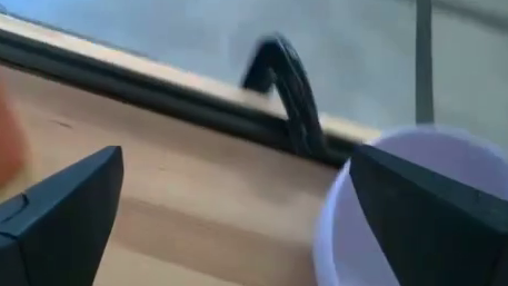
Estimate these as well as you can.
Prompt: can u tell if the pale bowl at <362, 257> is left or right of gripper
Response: right

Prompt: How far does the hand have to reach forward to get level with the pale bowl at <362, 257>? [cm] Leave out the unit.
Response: 8.6

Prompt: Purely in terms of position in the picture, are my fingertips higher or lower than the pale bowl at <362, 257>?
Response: higher

